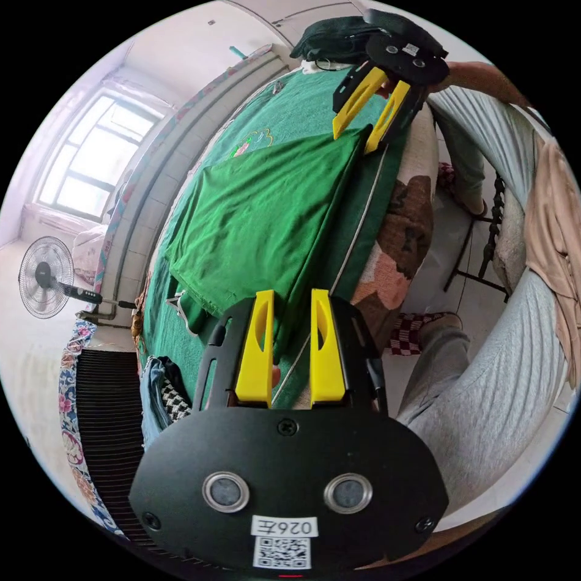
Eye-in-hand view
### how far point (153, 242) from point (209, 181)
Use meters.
It comes to 1.189 meters.

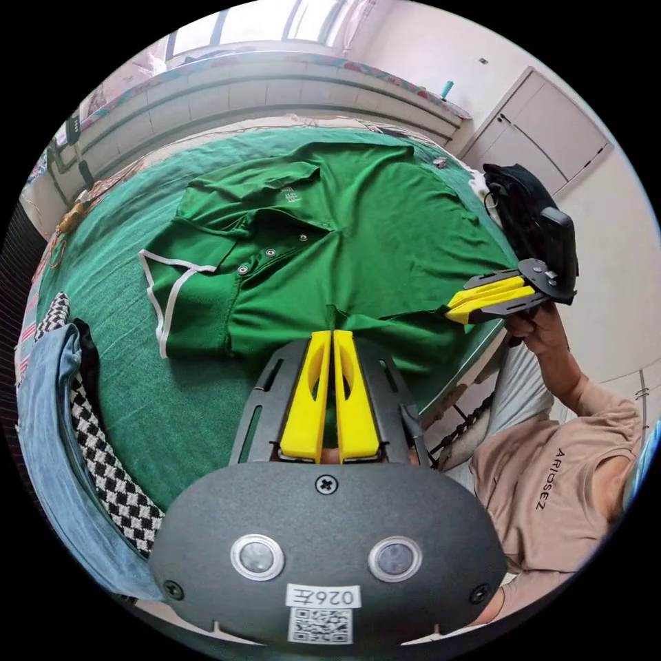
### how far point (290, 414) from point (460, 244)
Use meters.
It comes to 0.535 meters.

